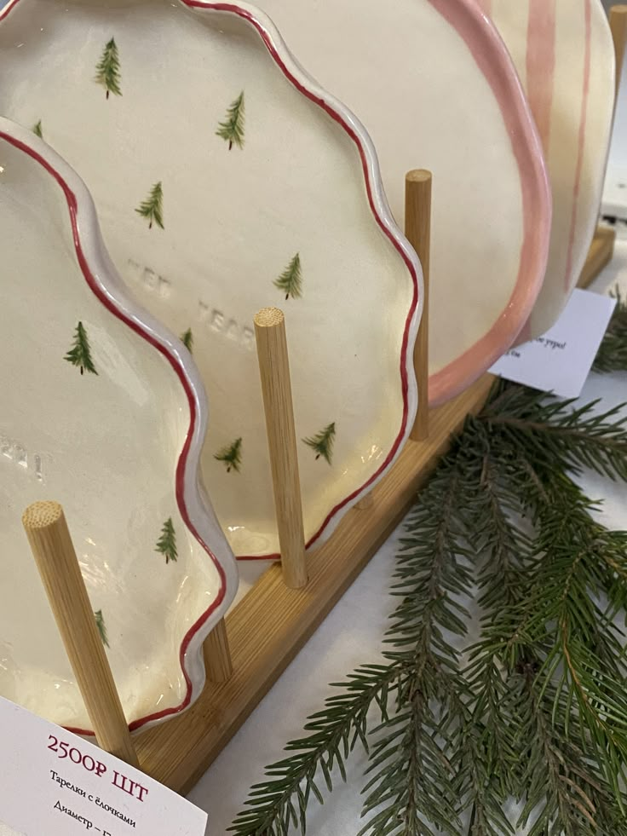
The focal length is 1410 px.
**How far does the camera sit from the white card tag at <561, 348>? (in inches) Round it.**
About 24 inches

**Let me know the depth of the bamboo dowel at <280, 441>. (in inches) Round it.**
About 18 inches

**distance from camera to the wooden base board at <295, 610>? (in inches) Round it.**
About 20 inches

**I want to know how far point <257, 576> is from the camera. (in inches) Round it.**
About 20 inches

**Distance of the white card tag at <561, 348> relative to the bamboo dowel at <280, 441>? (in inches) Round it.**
About 8 inches

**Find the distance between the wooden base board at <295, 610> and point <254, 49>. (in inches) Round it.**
About 8 inches

